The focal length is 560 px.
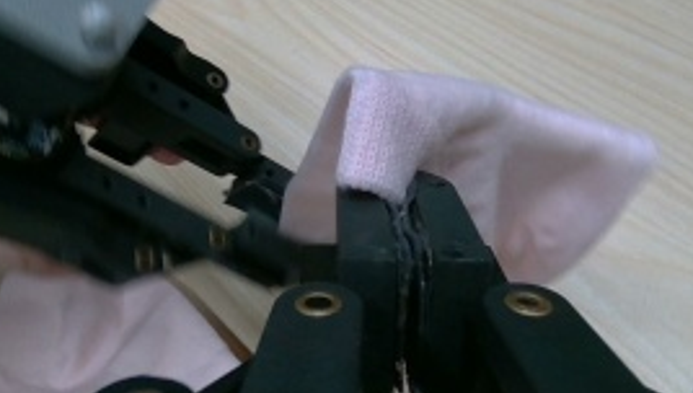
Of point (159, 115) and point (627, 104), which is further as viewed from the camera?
point (627, 104)

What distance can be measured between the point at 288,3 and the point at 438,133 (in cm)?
23.8

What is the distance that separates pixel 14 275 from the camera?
238 millimetres

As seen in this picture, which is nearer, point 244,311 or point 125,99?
point 125,99

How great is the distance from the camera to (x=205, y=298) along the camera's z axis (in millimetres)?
228

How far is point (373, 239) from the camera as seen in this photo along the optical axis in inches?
3.16

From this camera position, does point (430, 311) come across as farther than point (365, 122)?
No

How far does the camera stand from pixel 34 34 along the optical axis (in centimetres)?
9.8

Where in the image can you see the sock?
[479,164]

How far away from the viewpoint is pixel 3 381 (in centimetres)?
21.8

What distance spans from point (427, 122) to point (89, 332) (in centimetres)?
18.3

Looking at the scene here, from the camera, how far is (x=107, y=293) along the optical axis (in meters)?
0.230

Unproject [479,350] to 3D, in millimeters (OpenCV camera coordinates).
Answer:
(17, 20, 72)

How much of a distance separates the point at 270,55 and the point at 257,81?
0.060 feet

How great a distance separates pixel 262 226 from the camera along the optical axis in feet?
0.562

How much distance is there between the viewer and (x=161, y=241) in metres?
0.155

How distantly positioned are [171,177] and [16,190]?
5.05 inches

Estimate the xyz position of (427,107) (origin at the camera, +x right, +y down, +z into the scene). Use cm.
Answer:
(1.5, -1.6, 10.1)
